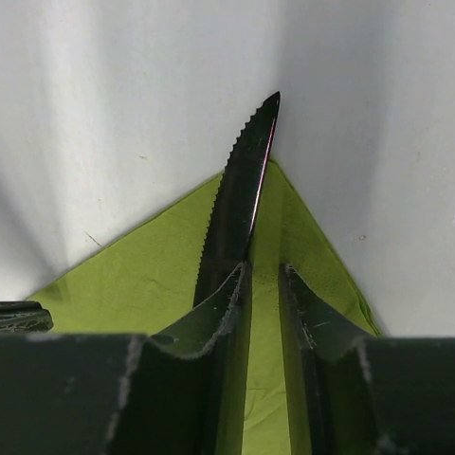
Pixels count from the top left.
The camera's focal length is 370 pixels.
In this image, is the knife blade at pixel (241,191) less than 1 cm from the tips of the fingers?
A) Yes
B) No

B

